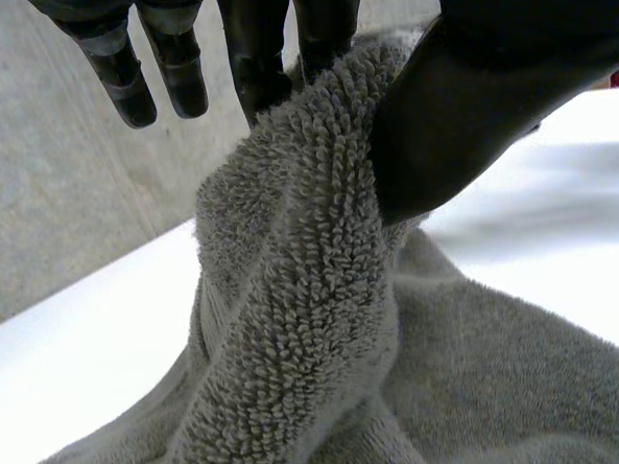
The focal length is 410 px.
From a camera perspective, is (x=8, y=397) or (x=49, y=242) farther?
(x=49, y=242)

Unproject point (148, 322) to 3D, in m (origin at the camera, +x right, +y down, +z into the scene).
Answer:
(-0.192, 0.108, 0.490)

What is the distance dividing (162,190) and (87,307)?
0.779 feet

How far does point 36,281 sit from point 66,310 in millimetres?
92

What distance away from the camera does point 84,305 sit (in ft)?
1.85

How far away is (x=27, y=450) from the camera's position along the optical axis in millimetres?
360

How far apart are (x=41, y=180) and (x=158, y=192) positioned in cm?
17.1

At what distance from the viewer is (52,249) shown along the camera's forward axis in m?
0.62

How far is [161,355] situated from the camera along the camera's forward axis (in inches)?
17.08

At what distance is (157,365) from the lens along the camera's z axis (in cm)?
42.4

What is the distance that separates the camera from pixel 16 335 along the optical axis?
53.9cm

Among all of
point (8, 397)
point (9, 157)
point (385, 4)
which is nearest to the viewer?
point (8, 397)

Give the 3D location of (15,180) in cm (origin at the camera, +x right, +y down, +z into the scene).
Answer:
(-41.6, -7.3, 57.8)

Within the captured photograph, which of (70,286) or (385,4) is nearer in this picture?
(70,286)

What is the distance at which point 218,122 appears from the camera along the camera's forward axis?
2.478 feet

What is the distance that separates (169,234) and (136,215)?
0.06 meters

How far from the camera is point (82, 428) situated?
1.211 ft

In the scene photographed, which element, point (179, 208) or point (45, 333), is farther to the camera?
point (179, 208)

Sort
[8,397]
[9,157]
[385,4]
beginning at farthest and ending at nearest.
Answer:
[385,4]
[9,157]
[8,397]

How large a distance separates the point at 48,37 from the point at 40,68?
0.05 m

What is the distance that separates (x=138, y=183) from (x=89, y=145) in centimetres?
9.2

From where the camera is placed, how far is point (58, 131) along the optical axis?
60.3cm

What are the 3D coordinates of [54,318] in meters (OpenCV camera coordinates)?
(-0.345, 0.117, 0.554)
